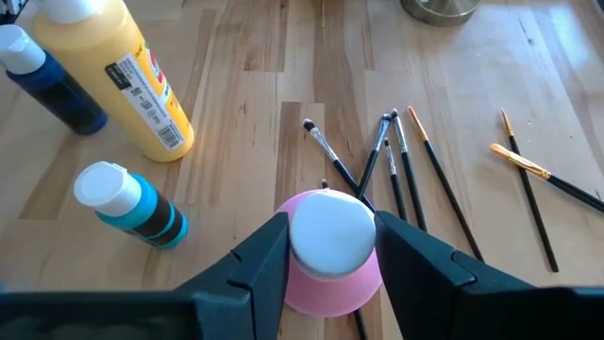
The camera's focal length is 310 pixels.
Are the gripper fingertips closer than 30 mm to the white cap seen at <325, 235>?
yes
